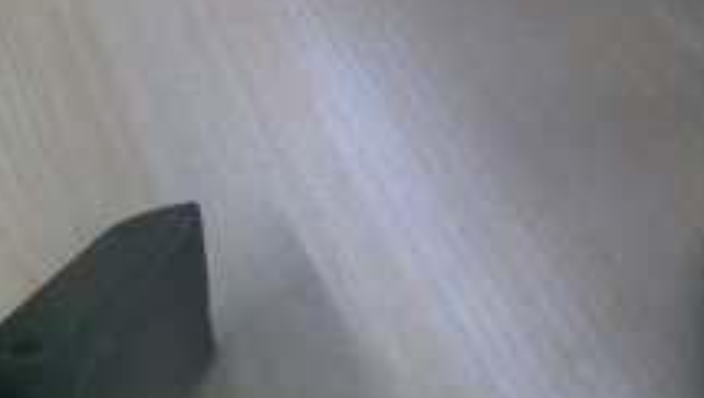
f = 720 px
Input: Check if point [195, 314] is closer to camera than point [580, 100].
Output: yes
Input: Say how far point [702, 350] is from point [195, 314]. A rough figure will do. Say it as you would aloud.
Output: seven centimetres
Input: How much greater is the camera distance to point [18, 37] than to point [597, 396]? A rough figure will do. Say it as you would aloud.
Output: four centimetres
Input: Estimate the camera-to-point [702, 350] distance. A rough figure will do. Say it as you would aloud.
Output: ten centimetres
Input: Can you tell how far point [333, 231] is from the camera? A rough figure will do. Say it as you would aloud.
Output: eleven centimetres
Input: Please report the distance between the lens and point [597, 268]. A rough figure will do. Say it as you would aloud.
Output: ten centimetres
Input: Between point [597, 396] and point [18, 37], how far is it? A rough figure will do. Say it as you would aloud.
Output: twelve centimetres
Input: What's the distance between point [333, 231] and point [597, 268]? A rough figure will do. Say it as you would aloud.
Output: four centimetres
